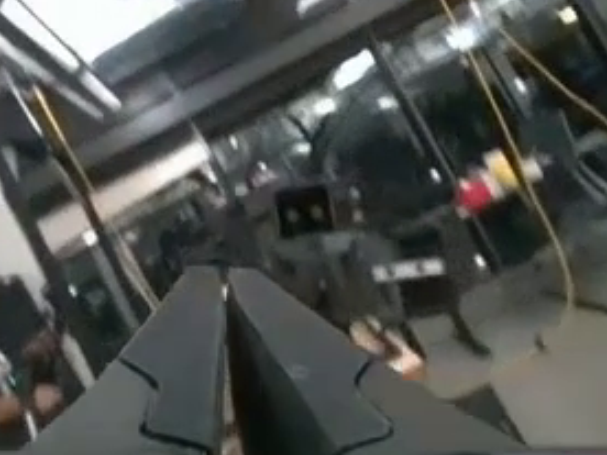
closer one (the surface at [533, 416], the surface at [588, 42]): surface at [533, 416]
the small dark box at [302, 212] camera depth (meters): 0.5
